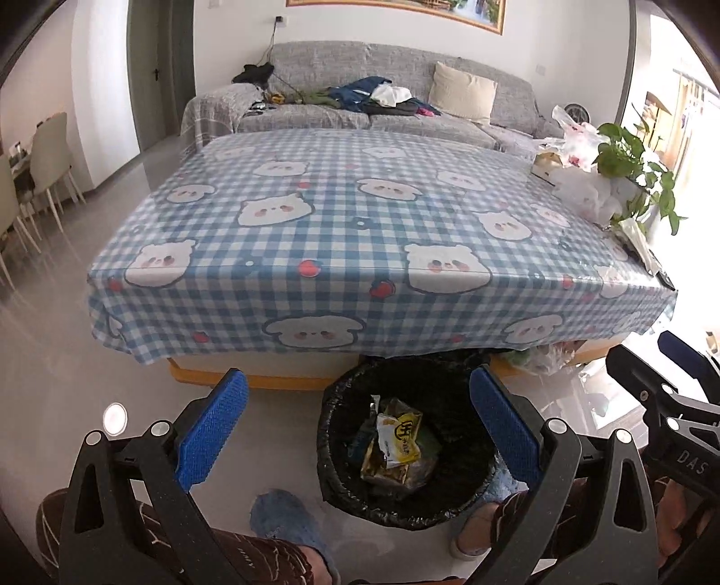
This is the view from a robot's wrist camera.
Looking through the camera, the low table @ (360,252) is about 29.8 cm away.
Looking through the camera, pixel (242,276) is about 26.8 cm away.
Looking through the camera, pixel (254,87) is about 122.6 cm away.
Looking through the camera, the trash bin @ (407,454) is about 42.4 cm away.
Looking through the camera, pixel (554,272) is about 30.9 cm away.
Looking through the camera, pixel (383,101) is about 117.3 cm away.
